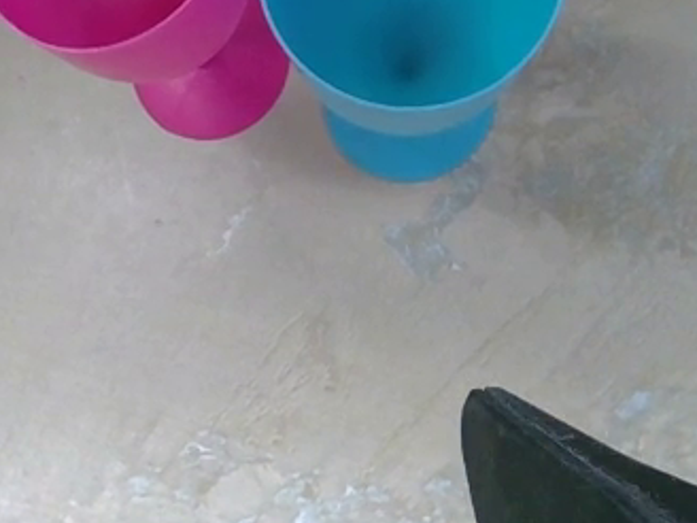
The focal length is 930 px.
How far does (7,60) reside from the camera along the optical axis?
43.7cm

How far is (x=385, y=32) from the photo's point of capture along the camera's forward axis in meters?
0.358

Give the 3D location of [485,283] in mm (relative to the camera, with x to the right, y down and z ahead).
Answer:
(57, 10, 416)

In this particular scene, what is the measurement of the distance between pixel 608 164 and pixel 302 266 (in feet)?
0.449

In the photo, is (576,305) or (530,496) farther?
(576,305)

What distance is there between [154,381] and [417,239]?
5.38 inches

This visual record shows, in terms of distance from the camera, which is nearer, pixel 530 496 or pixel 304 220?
pixel 530 496

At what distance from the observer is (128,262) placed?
0.427 meters

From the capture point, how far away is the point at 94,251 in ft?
1.404

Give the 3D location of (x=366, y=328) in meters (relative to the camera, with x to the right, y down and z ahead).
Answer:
(0.006, 0.030, 0.418)

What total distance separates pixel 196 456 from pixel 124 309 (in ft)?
0.251

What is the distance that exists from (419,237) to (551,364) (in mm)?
78

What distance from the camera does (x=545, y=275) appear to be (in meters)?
0.415

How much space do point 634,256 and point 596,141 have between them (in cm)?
5.1

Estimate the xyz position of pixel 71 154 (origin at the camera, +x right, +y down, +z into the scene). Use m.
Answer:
(-0.134, -0.052, 0.431)

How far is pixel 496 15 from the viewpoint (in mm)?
314

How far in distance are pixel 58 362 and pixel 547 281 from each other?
22.6 centimetres

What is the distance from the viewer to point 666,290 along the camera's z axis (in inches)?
16.20

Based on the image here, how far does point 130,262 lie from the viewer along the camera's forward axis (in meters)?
0.426

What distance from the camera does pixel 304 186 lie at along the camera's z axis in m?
0.424
